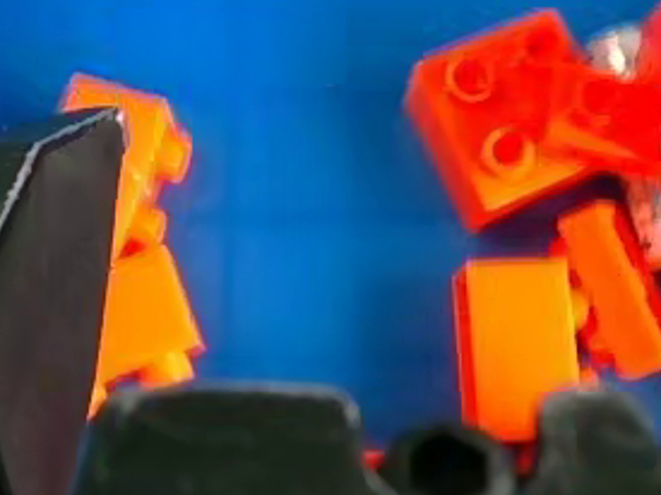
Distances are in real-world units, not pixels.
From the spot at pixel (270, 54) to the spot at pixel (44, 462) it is 0.128 meters.
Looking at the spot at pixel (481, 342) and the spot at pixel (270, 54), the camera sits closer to the spot at pixel (481, 342).
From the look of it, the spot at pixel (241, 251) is 0.178 meters from the camera.
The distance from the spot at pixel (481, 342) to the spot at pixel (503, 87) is 0.046 meters.
